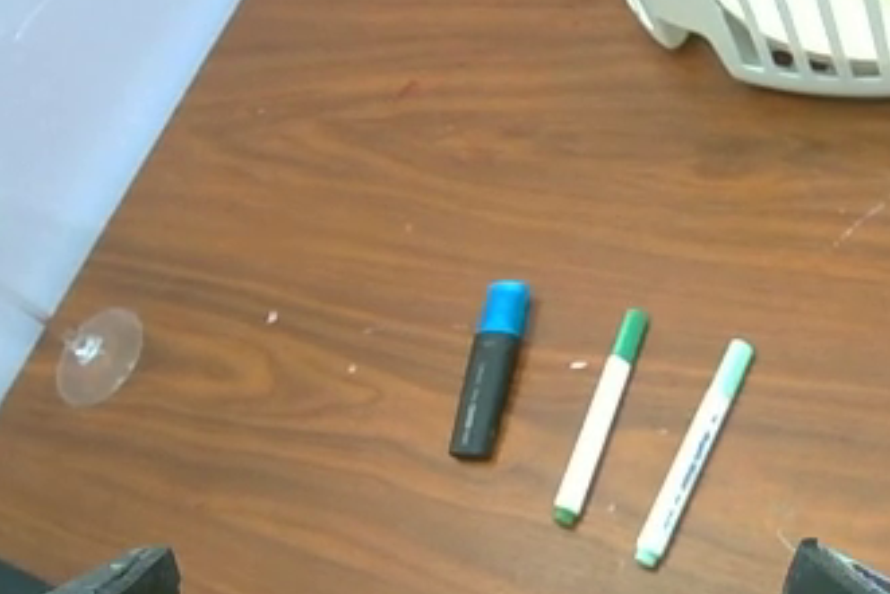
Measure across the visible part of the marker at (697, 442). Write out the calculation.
Real size ~ 12.2 cm
Edge pixels: (643, 562), (744, 342)
Size in the image = sqrt((744 - 643)**2 + (562 - 342)**2) = 242 px
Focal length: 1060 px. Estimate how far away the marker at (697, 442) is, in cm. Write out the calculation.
Depth = focal length * real size / size in the image = 1060 * 12.2 / 242 = 53.4 cm
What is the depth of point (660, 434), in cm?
53.6
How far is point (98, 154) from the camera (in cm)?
85.1
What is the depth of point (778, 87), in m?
0.58
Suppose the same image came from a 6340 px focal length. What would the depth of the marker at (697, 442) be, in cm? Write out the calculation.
Depth = focal length * real size / size in the image = 6340 * 12.2 / 242 = 319.6 cm
